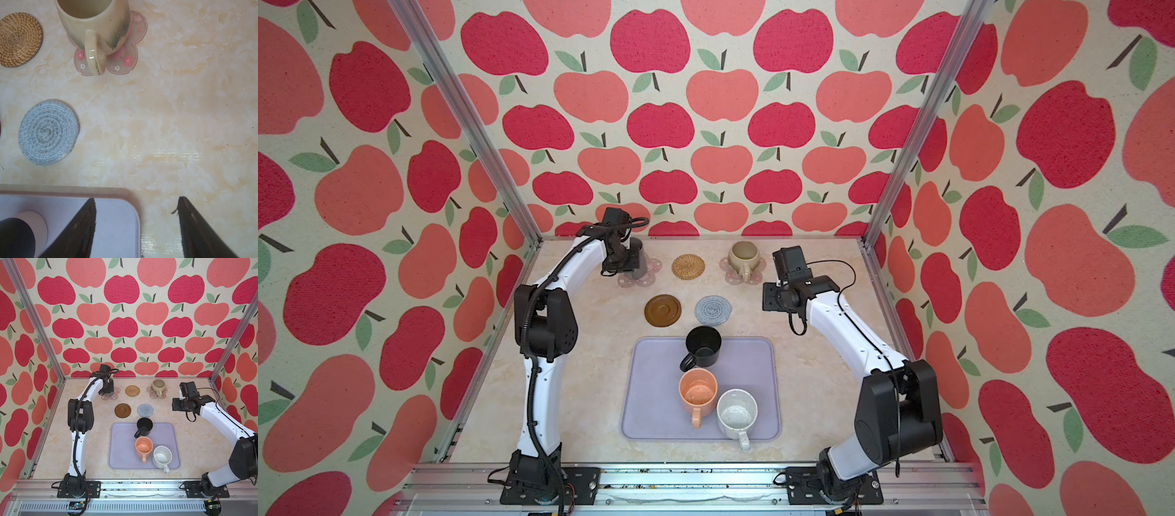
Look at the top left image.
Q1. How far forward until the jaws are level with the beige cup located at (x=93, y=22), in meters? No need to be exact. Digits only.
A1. 0.15

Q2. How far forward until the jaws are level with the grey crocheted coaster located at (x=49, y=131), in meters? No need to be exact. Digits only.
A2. 0.16

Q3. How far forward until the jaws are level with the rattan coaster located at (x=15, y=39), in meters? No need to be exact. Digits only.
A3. 0.26

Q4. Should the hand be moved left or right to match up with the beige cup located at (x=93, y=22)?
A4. left

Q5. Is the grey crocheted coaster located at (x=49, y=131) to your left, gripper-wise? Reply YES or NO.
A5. YES.

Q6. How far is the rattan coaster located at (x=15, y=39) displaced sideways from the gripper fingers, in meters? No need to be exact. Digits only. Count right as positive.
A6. -0.23

